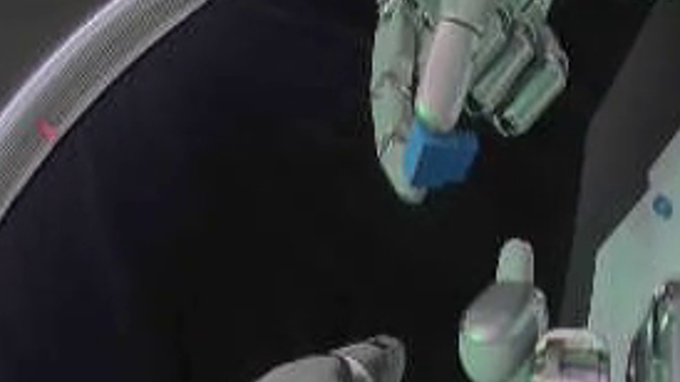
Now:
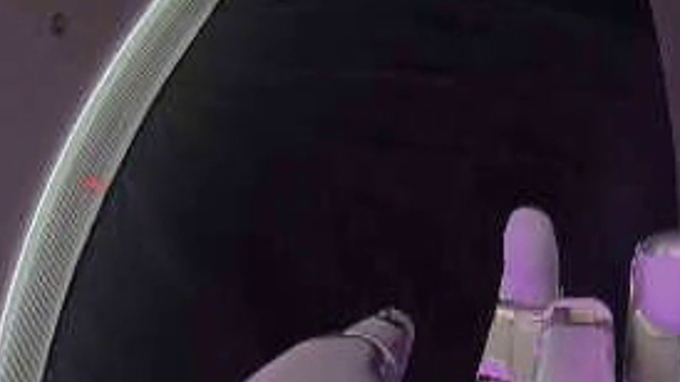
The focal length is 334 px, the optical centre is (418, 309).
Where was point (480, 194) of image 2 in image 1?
[395, 286]
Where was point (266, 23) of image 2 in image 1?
[249, 40]
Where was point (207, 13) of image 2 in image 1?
[200, 2]
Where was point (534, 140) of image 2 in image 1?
[459, 248]
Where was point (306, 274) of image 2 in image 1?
[222, 308]
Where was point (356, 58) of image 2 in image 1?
[317, 111]
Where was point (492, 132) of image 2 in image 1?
[421, 229]
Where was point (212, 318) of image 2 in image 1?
[128, 317]
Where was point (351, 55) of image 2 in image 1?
[314, 107]
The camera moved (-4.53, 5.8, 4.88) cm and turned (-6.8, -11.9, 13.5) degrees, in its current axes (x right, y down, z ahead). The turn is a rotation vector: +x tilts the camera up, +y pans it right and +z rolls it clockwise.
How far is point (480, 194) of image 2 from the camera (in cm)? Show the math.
Match in image 1: (395, 286)
Lens distortion: too large to triangulate
Depth by eye ~ 66.1 cm
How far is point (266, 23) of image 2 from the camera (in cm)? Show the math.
Match in image 1: (249, 40)
Lens distortion: too large to triangulate
Depth by eye ~ 93.0 cm
